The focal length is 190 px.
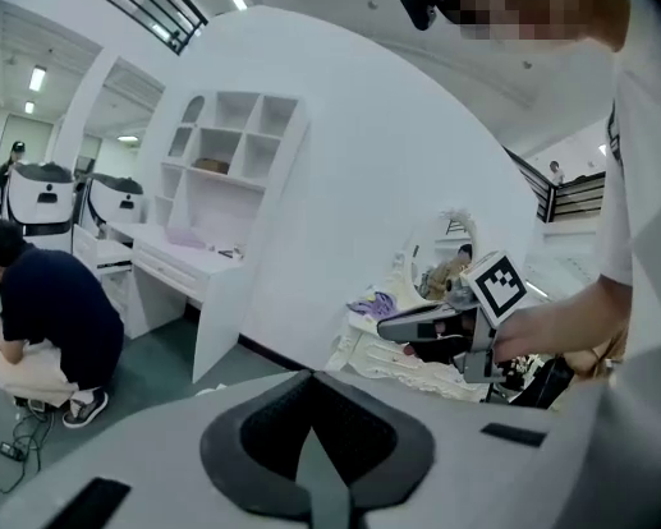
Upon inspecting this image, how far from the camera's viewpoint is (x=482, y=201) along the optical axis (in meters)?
1.18

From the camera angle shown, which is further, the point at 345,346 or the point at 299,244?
the point at 299,244

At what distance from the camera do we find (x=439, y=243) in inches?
48.90

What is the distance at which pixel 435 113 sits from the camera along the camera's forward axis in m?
1.17

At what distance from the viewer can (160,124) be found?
145.4 cm

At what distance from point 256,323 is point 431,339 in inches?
58.77

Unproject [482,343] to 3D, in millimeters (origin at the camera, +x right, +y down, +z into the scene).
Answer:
(179, 88, 186)

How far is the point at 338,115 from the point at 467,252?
134.4 centimetres

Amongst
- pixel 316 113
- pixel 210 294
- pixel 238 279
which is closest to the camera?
pixel 210 294

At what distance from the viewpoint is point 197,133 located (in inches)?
42.62

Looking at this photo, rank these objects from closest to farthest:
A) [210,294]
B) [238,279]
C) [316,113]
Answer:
[210,294], [238,279], [316,113]

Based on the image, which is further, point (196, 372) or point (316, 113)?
point (316, 113)

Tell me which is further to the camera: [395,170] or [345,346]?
[395,170]

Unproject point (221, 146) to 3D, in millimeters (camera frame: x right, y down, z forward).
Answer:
(-855, -976, 1302)

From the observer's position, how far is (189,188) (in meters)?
1.23

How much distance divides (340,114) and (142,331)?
7.173ft

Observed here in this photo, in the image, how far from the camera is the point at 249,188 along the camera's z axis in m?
1.31

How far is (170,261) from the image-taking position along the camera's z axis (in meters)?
0.81

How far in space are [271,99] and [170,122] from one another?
4.658ft

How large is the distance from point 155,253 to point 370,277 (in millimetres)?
1321

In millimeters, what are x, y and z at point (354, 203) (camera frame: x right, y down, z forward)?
(167, -412, 1291)

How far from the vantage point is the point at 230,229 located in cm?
140.1

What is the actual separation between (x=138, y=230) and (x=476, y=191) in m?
2.33
